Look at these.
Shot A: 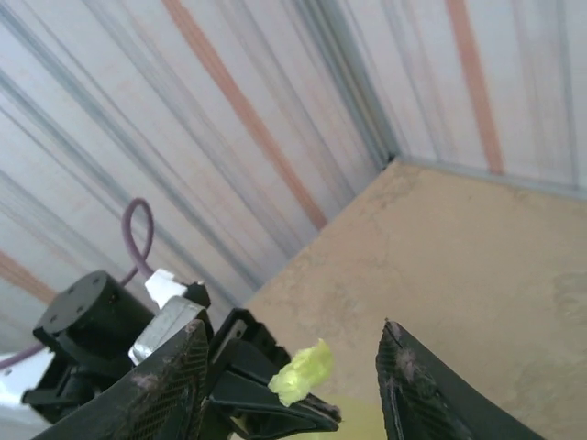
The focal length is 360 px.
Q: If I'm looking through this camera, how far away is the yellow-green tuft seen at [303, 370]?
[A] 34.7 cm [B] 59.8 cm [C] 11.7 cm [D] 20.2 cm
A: D
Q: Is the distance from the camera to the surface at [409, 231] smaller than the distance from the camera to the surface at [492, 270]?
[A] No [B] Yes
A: A
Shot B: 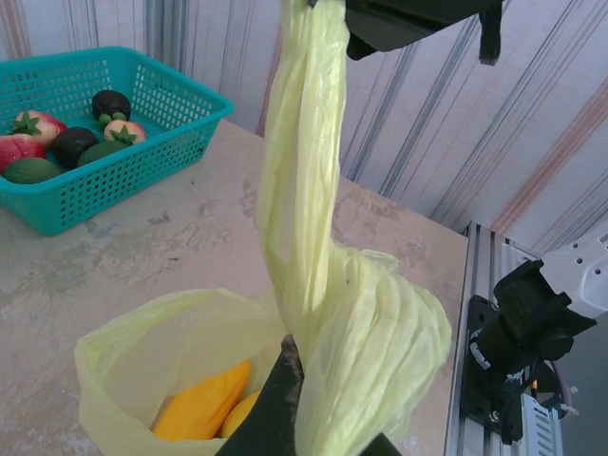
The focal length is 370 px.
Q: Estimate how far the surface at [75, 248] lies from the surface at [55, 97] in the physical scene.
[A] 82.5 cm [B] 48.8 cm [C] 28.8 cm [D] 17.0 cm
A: C
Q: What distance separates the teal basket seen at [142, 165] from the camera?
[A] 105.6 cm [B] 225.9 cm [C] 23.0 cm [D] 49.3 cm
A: D
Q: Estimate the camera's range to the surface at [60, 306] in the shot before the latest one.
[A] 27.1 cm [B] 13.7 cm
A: A
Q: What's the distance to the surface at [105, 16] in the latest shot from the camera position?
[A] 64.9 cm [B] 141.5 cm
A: A
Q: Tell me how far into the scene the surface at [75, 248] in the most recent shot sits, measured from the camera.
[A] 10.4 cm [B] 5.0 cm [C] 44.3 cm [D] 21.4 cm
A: C
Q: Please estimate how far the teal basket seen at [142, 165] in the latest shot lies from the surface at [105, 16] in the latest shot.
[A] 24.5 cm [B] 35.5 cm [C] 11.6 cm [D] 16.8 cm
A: B
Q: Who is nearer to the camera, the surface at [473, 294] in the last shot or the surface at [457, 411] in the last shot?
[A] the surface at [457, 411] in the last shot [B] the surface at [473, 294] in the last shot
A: A
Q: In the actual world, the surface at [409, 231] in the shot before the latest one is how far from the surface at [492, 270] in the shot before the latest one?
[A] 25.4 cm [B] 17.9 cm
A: B
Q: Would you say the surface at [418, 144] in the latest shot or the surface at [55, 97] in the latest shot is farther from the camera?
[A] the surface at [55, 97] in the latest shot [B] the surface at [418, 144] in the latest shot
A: B
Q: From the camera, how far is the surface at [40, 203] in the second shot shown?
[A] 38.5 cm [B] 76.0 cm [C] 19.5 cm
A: A
